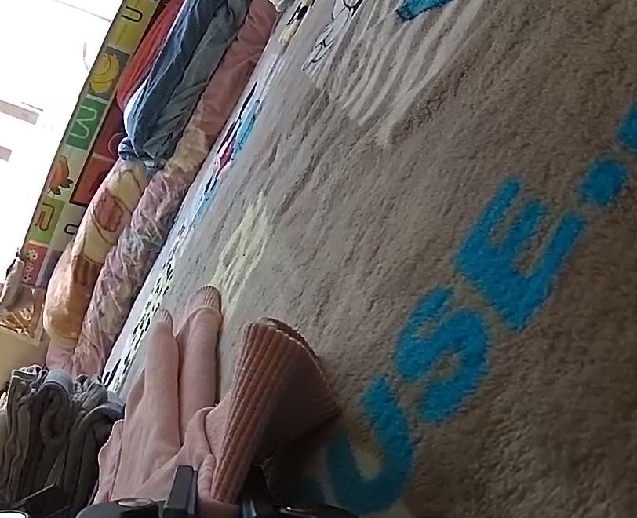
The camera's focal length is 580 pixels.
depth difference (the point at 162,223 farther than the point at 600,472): 49.0 inches
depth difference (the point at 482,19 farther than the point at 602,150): 3.0 inches
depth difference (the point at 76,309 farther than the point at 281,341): 54.5 inches
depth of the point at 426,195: 6.1 inches
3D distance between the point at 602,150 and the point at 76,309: 62.3 inches
